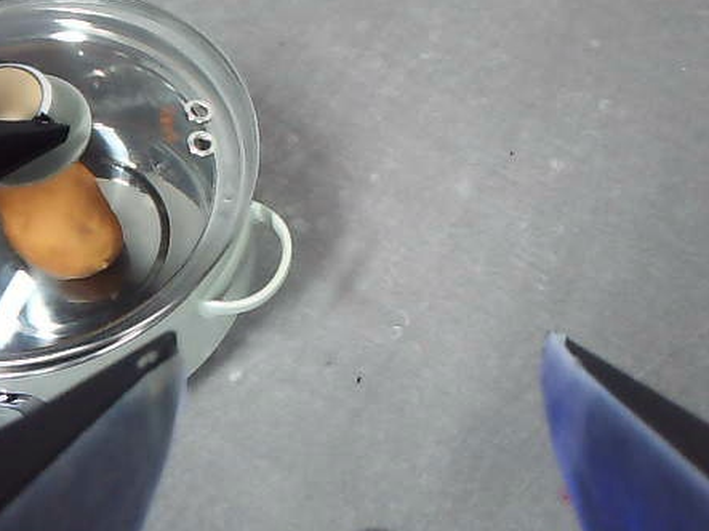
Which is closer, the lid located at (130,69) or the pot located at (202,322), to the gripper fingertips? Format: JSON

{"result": "pot"}

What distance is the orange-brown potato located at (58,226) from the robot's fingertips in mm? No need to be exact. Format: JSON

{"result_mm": 340}

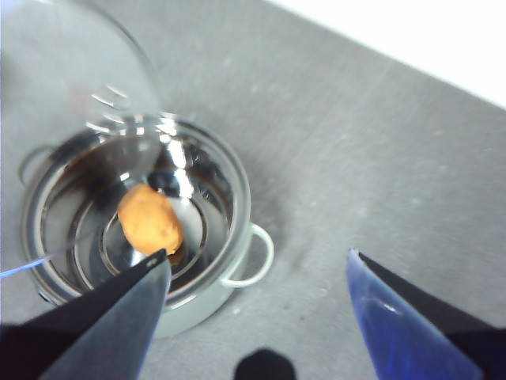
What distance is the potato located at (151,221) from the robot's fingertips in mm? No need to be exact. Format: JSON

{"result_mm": 293}

